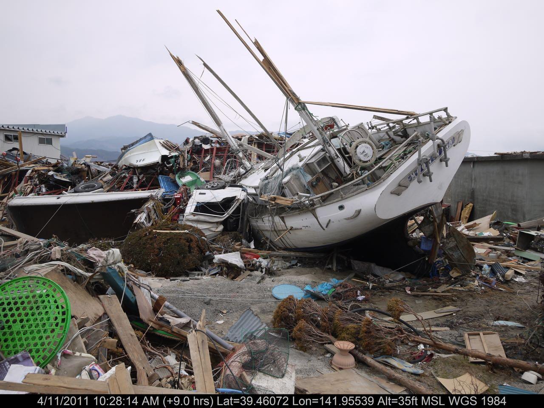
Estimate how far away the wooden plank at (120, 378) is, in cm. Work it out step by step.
Endpoints: (121, 363), (121, 394)
True span ~ 23.1 cm
Apparent span = 394 - 363 = 31 px
Focal length ~ 330 px
Depth = focal length * true span / apparent span = 330 * 23.1 / 31 = 245.9 cm
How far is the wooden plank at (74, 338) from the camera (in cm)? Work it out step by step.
Endpoints: (73, 318), (85, 353)
True span ~ 33.3 cm
Apparent span = sqrt((85 - 73)**2 + (353 - 318)**2) = 37 px
Depth = focal length * true span / apparent span = 330 * 33.3 / 37 = 297.0 cm
